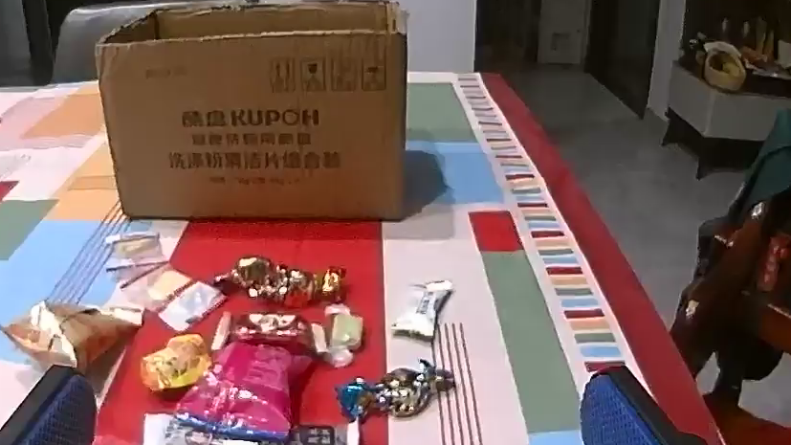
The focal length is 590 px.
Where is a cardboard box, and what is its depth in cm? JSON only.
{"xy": [258, 110], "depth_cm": 42.6}
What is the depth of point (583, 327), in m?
0.343
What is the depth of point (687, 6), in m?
2.168
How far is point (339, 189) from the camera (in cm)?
45.6
